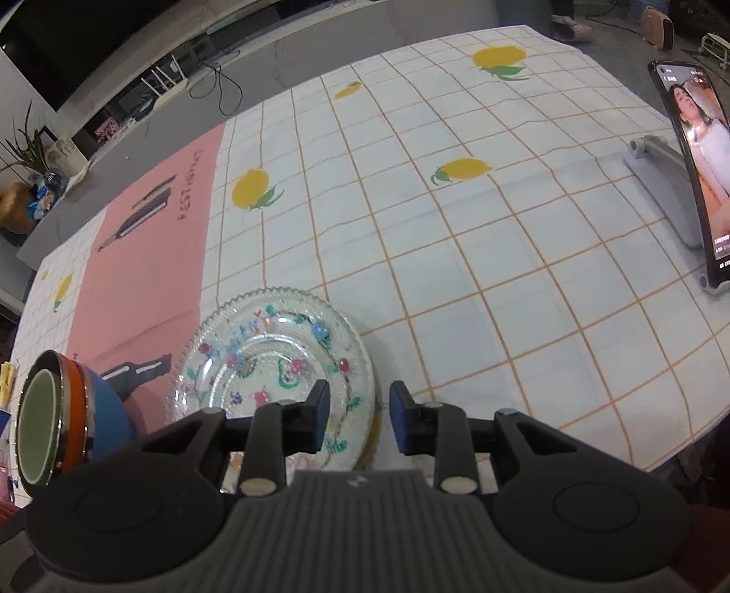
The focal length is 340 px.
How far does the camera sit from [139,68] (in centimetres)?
110.0

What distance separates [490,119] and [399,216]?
150 millimetres

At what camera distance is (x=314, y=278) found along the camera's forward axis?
0.257m

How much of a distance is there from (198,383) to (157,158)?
5.326ft

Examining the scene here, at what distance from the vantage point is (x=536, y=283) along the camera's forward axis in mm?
198

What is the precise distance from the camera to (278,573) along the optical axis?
0.117 feet

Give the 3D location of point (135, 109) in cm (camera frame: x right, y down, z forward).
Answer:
(-117.0, -103.5, 127.1)

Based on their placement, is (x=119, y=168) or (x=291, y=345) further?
(x=119, y=168)

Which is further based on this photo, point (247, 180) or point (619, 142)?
point (247, 180)

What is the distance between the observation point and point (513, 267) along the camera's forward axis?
8.23 inches

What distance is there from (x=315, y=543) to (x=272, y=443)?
3.4cm

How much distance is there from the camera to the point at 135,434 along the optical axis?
24.2 cm

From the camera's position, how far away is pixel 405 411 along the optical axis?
101 mm

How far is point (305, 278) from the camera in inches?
10.23

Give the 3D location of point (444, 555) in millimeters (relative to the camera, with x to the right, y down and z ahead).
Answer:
(12, 36, 39)

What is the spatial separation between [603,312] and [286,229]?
258 mm

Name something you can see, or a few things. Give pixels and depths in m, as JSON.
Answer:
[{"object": "blue bowl", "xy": [107, 401], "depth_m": 0.212}]

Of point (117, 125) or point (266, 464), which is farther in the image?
point (117, 125)
